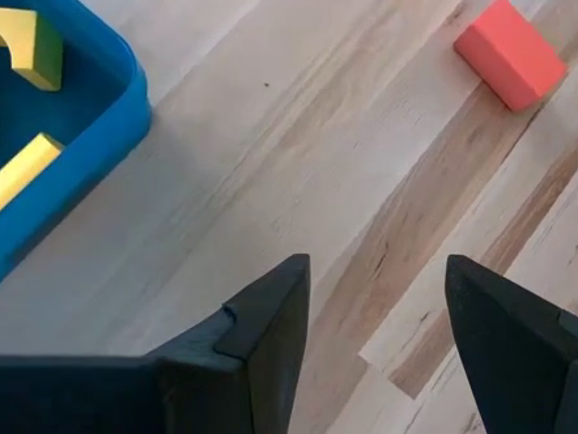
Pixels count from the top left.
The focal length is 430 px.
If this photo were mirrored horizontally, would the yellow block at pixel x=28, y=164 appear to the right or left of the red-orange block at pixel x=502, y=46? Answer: right
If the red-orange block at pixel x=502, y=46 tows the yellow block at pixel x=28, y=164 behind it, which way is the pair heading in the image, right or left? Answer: right
